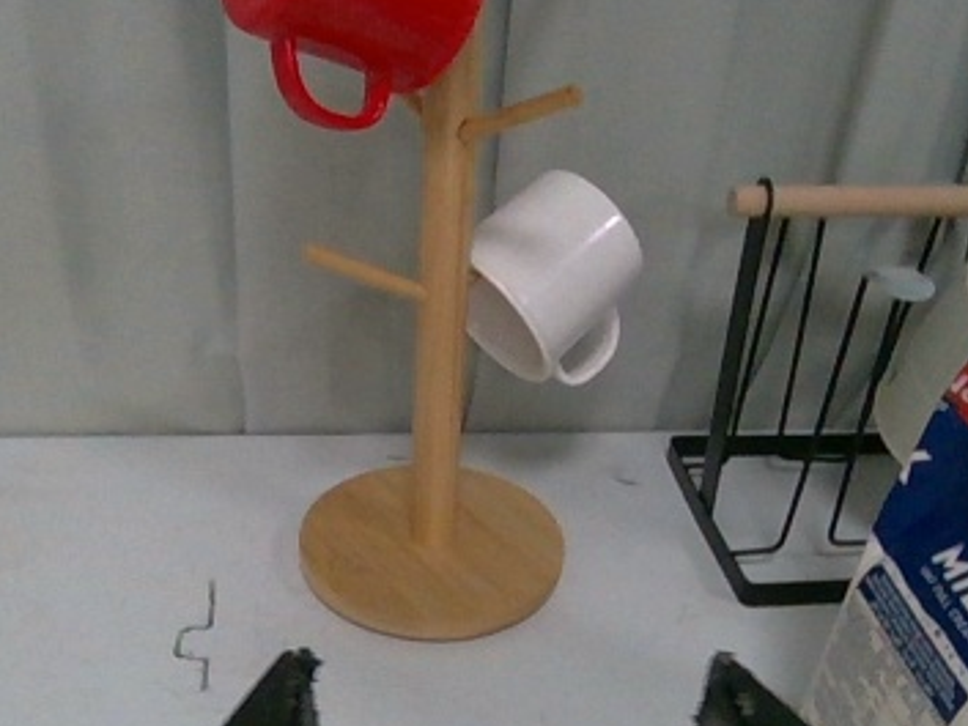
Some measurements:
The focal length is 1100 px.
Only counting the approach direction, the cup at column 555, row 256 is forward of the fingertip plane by 34.9 centimeters.
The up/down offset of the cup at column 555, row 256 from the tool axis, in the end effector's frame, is 9.4 centimeters down.
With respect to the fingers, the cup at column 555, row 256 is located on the right.
